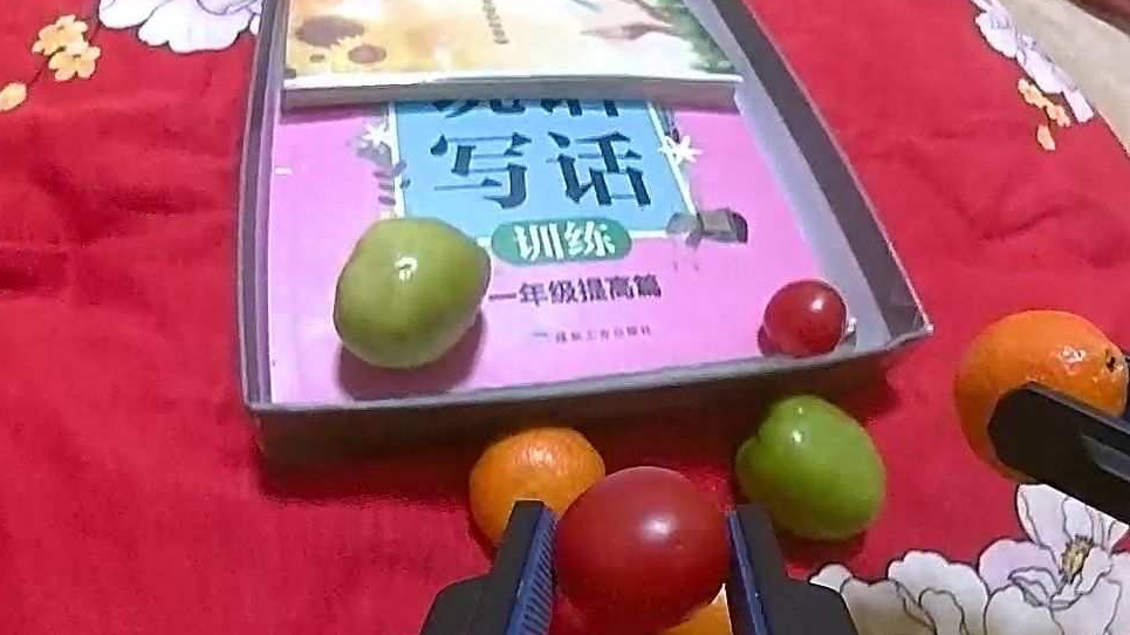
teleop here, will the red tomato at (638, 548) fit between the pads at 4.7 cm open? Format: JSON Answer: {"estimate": true}
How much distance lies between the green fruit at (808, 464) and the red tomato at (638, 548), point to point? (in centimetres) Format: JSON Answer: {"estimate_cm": 12.5}
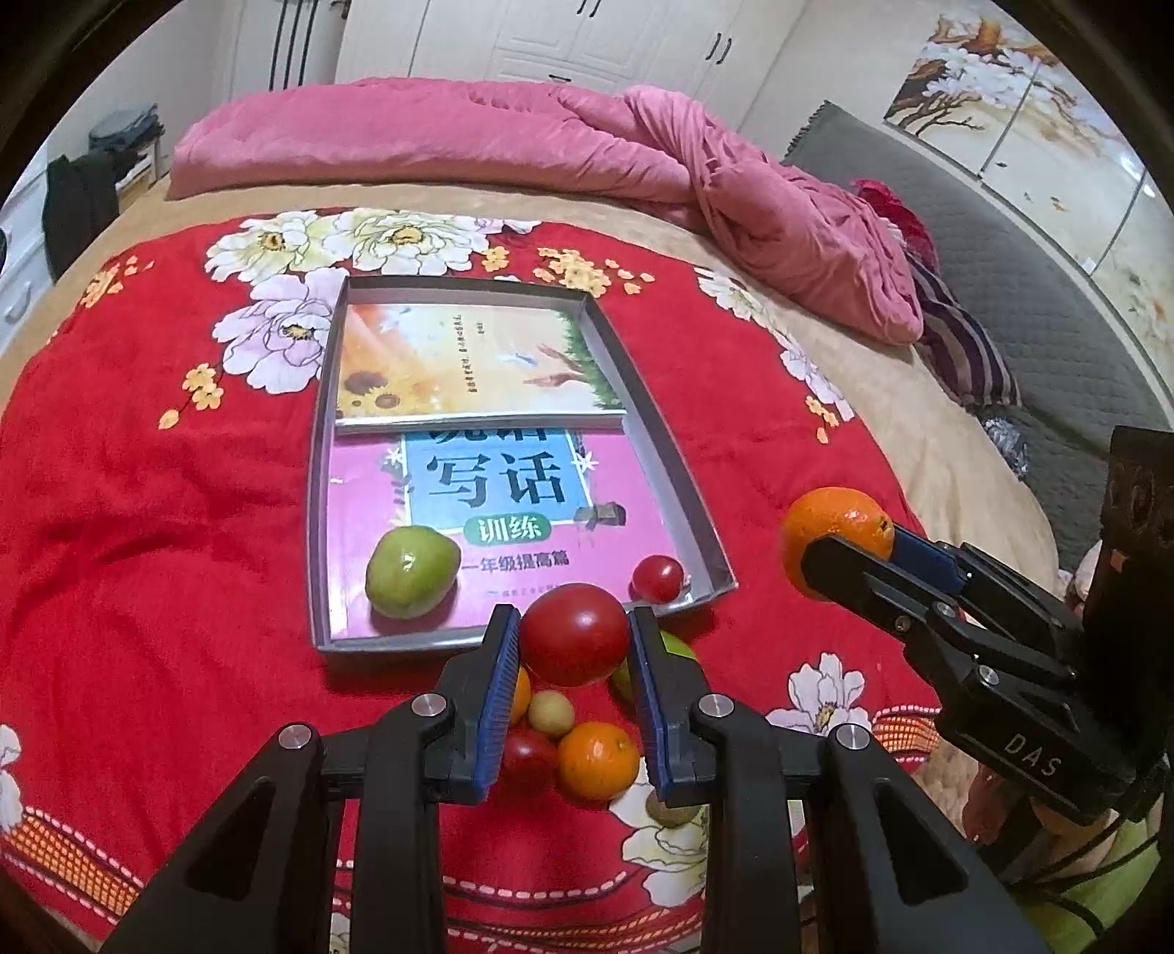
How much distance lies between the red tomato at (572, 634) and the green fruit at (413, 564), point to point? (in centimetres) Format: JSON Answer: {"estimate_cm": 11.4}
